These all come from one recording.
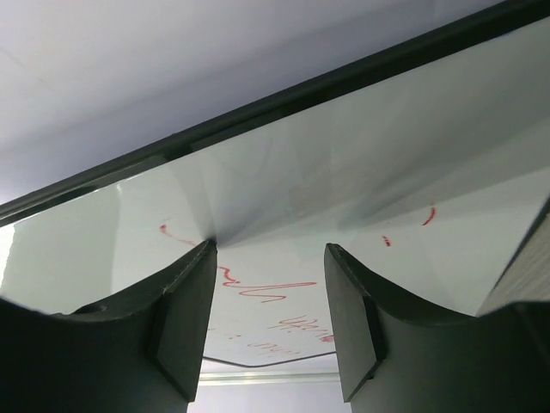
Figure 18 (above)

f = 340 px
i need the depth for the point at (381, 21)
Around 8.4 centimetres.

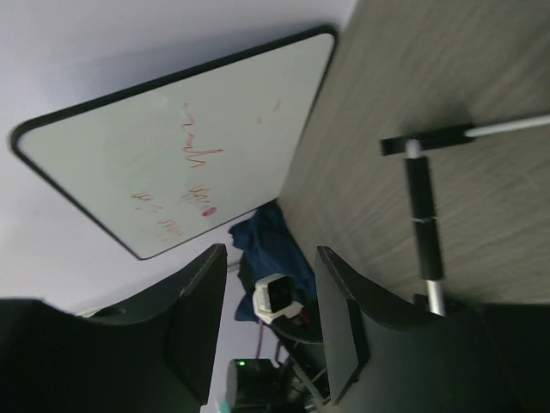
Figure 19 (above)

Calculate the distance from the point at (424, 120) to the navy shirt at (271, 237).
Around 44.7 centimetres.

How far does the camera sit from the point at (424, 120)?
Around 25.9 centimetres.

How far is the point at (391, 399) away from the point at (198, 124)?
Around 31.4 centimetres.

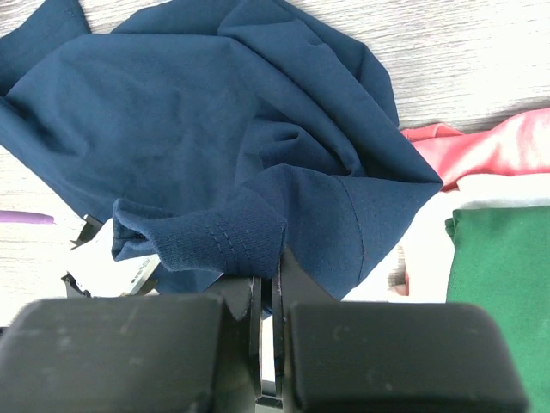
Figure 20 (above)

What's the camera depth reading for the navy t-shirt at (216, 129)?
Around 30.0 centimetres.

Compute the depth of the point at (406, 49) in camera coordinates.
Around 24.9 centimetres.

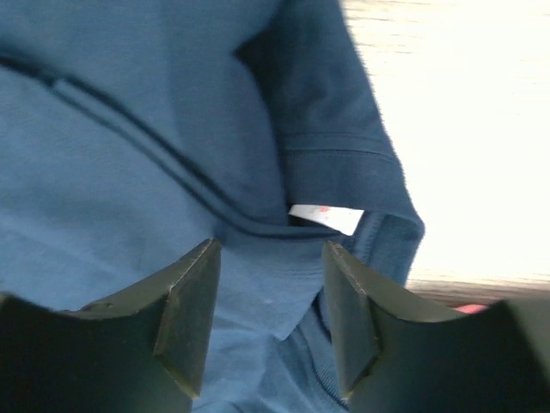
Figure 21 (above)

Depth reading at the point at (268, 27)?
Around 12.9 centimetres.

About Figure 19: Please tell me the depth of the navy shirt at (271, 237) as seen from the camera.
Around 66.9 centimetres.

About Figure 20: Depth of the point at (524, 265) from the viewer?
Around 19.2 centimetres.

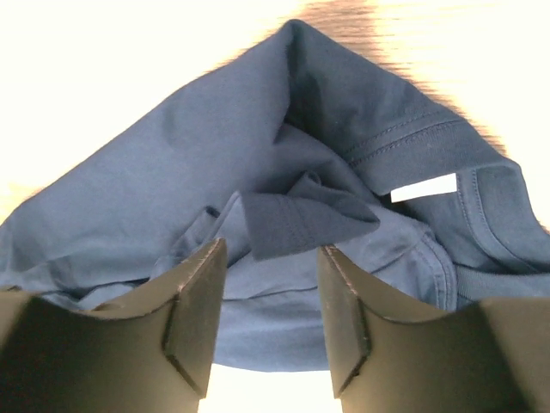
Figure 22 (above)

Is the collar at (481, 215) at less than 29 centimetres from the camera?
Yes.

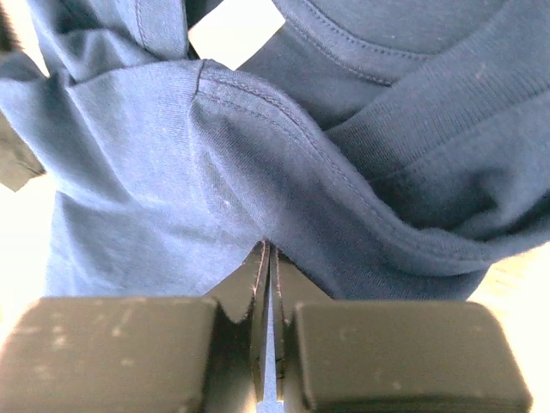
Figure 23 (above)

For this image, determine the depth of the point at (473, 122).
Around 9.0 centimetres.

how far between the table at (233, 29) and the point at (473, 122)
Around 9.1 centimetres.

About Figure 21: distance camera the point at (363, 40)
Around 13.7 centimetres.

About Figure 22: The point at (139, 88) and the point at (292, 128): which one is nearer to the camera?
The point at (292, 128).

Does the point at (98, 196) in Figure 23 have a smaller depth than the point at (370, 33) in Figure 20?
Yes.

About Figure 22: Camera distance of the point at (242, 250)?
Around 21.2 centimetres.

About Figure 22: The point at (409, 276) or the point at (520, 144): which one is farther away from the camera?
The point at (409, 276).

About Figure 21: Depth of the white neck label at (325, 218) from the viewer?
Around 17.3 centimetres.

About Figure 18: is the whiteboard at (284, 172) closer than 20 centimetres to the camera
Yes.

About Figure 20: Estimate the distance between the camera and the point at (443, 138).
Around 24.3 centimetres.

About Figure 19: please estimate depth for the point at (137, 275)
Around 87.0 centimetres.

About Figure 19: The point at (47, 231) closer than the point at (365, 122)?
No.

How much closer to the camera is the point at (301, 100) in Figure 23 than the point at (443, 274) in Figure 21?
7.3 centimetres.

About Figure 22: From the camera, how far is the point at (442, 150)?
Around 14.8 centimetres.

